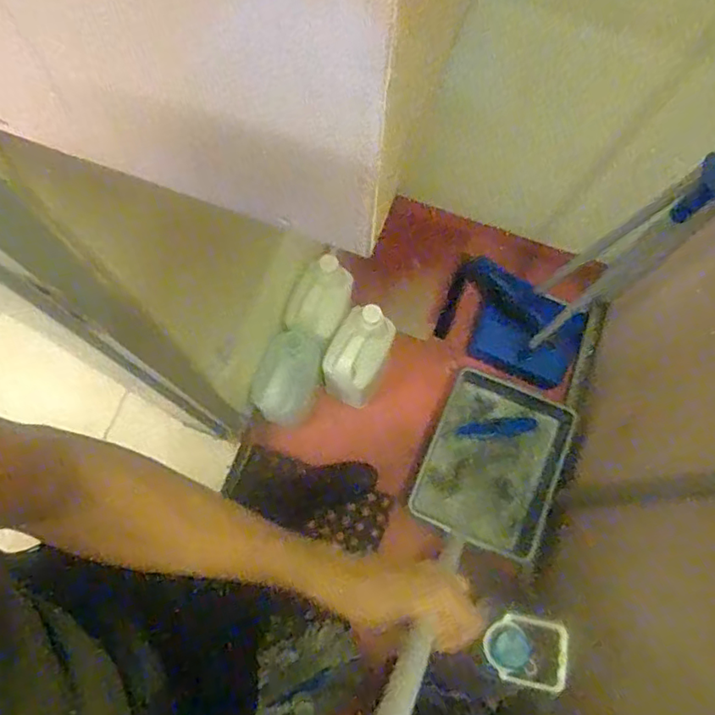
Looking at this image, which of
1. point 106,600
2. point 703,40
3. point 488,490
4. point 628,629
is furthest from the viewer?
point 488,490

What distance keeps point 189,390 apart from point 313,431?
1.817 feet

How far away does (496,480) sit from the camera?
147.3cm

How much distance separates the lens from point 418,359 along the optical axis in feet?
5.392

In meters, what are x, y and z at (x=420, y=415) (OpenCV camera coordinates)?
(0.173, 0.159, 1.580)

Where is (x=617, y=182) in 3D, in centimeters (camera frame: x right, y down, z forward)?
(60.6, -40.8, 134.5)

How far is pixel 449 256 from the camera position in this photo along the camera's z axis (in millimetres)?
1663

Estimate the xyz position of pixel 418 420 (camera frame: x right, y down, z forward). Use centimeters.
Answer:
(16.8, 17.2, 157.5)

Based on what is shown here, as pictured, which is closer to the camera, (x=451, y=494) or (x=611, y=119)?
(x=611, y=119)

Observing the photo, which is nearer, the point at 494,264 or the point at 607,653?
the point at 607,653

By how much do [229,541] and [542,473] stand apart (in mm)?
1125

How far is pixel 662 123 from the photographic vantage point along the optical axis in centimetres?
120.2

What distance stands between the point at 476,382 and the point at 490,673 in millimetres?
697

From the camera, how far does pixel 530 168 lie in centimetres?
143.4

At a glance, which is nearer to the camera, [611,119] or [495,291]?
[611,119]

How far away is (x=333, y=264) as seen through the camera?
1.350 meters

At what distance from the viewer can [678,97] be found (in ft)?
3.771

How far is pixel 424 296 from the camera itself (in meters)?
1.683

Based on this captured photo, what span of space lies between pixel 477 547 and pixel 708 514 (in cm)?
50.5

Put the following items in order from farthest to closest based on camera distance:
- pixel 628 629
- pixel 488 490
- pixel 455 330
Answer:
pixel 455 330 > pixel 488 490 > pixel 628 629

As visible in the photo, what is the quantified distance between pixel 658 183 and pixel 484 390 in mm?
637

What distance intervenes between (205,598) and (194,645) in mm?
35

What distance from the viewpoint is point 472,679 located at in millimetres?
1160
